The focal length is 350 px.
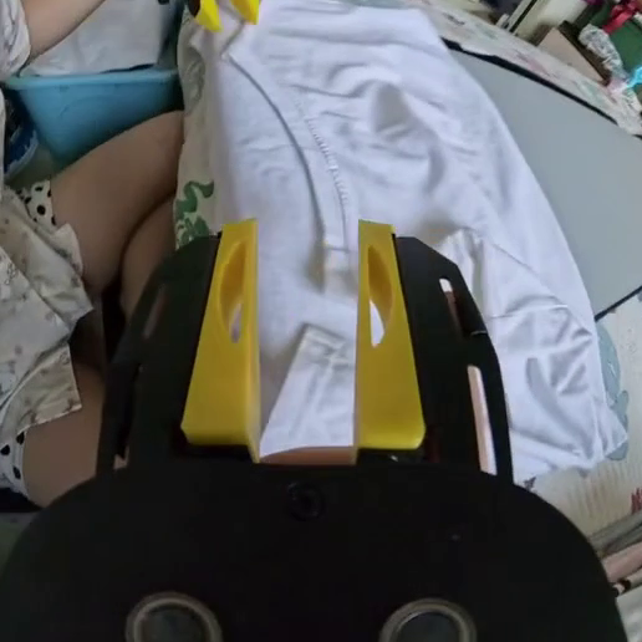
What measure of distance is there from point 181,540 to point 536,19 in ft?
13.03

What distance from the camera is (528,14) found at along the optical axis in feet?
7.09

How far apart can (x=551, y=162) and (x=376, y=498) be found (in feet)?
2.59

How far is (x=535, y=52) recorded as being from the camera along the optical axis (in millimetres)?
1128

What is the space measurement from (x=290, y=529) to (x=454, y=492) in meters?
0.03

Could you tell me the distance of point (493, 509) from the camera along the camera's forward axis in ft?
0.17

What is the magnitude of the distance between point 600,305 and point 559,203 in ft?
0.65

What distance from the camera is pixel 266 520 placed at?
0.05 metres

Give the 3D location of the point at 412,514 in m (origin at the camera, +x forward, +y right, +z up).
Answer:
(0.052, 0.014, -0.031)

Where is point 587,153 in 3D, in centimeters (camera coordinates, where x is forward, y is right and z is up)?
(72.3, 74.0, 40.5)

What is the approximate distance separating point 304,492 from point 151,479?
0.03 metres

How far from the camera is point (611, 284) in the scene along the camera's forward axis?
0.52 meters

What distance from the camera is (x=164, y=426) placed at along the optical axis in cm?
6.7

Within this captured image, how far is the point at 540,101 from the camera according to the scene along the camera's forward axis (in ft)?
2.37

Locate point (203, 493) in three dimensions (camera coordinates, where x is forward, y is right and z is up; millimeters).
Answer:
(53, -18, -29)

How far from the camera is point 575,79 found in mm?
1248

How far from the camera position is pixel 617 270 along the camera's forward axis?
0.54 m

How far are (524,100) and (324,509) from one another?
97.3 centimetres
